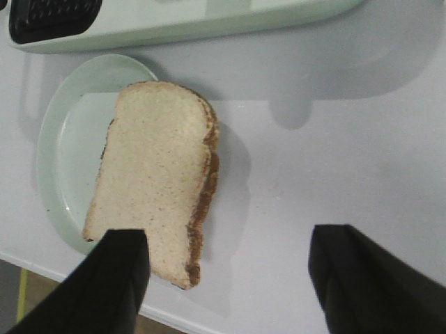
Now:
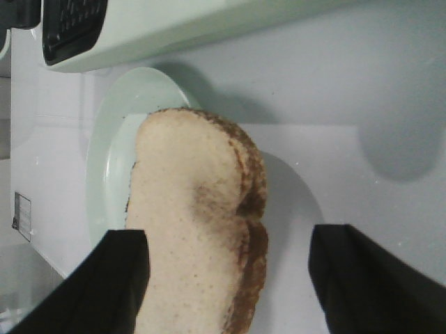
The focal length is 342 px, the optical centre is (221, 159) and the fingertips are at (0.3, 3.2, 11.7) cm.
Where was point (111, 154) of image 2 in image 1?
[65, 128]
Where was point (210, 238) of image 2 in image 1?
[183, 161]
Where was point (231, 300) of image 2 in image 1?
[197, 195]
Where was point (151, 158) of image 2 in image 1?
[131, 115]
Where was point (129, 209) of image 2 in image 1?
[105, 155]
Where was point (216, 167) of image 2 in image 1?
[188, 116]
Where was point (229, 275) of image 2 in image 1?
[197, 181]
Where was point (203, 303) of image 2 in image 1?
[176, 203]
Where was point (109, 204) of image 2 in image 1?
[61, 168]
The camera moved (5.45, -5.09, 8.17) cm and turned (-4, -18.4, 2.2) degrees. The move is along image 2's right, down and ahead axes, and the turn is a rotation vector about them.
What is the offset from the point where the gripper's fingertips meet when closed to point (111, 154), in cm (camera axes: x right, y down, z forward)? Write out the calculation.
Match in image 1: (65, 128)
Lens distortion: small
Corrected for the turn = (65, 128) rotated by (4, 18.4, -2.2) degrees = (182, 111)
Parallax in x = 182 - 111 = 71 px
Pixels from centre = 182 - 221 = -39 px
Depth = (focal length · move right - pixels from centre · move ahead) / parallax = (342 · 5.45 - (-39) · 8.17) / 71 = (1863.9 - (-318.63)) / 71 = 2182.53 / 71 = 30.7 cm
Right of the camera = (x - centre x) · depth / focal length = (111 - 221) · 30.7 / 342 = -9.9 cm
Down from the camera = (y - centre y) · depth / focal length = (154 - 159) · 30.7 / 342 = -0.4 cm
From the fingertips = (right, down, depth) - fingertips = (-9.9, -0.4, 30.7) - (0.3, 3.2, 11.7) = (-10.2, -3.6, 19.0) cm
Between the fingers? no
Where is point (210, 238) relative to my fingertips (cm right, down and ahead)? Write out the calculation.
Match in image 1: (183, 161)
Lens distortion: small
Corrected for the turn = (183, 161) rotated by (4, 18.4, -2.2) degrees = (294, 136)
Parallax in y = 136 - 238 = -102 px
Pixels from centre = 136 - 159 = -23 px
Depth = (focal length · move down - pixels from centre · move ahead) / parallax = (342 · (-5.09) - (-23) · 8.17) / (-102) = (-1740.78 - (-187.91)) / (-102) = -1552.87 / (-102) = 15.2 cm
Right of the camera = (x - centre x) · depth / focal length = (210 - 221) · 15.2 / 342 = -0.5 cm
Down from the camera = (y - centre y) · depth / focal length = (238 - 159) · 15.2 / 342 = 3.5 cm
From the fingertips = (right, down, depth) - fingertips = (-0.5, 3.5, 15.2) - (0.3, 3.2, 11.7) = (-0.8, 0.3, 3.5) cm
Between the fingers? no
